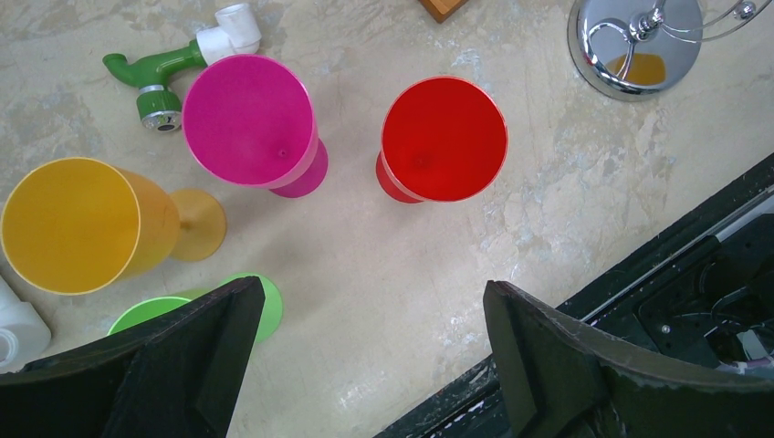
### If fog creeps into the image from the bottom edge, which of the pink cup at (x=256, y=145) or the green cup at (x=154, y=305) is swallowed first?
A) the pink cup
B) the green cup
B)

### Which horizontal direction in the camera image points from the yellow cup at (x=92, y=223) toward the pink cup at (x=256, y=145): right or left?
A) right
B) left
A)

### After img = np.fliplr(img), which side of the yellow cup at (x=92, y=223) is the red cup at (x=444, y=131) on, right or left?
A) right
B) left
B)

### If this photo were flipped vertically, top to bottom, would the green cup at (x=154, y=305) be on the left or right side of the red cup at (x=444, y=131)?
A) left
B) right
A)

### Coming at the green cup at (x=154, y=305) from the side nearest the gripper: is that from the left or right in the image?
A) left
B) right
B)

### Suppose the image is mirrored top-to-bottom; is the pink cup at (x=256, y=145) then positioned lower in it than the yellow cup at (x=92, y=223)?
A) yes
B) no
A)

